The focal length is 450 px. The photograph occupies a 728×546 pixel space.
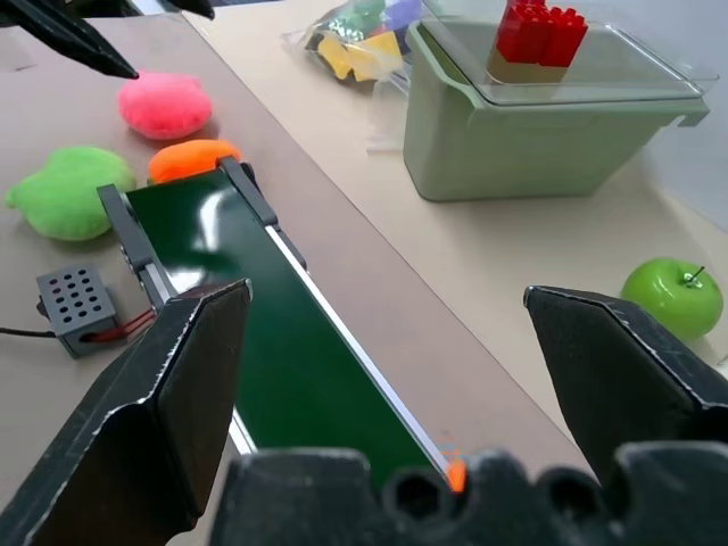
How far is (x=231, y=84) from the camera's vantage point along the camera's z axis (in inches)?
23.33

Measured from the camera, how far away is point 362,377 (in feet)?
0.91

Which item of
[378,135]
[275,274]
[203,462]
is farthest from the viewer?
[378,135]

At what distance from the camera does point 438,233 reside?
18.44 inches

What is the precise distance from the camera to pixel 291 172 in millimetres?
497

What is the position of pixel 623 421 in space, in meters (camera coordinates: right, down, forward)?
(0.042, 0.024, 0.070)

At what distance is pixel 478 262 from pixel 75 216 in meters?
0.36

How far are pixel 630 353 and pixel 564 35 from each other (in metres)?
0.42

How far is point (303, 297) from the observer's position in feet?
1.03

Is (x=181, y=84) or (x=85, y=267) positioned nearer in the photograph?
(x=85, y=267)

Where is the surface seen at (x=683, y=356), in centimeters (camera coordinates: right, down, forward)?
(4.7, 1.3, 6.4)

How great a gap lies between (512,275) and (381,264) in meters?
0.13

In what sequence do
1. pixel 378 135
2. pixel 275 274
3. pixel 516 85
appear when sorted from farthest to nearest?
pixel 378 135 → pixel 516 85 → pixel 275 274

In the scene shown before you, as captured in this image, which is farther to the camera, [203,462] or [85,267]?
[85,267]

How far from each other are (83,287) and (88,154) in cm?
13.9

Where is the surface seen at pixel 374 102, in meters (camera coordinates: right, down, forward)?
(0.025, -0.224, 0.603)

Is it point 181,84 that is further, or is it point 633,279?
point 181,84

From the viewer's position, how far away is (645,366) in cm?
6.5

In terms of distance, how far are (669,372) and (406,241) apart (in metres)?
0.40

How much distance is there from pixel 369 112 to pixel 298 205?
20.6cm

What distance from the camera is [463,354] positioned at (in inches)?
14.90

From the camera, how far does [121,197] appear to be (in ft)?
1.12

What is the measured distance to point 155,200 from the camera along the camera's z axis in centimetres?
35.0
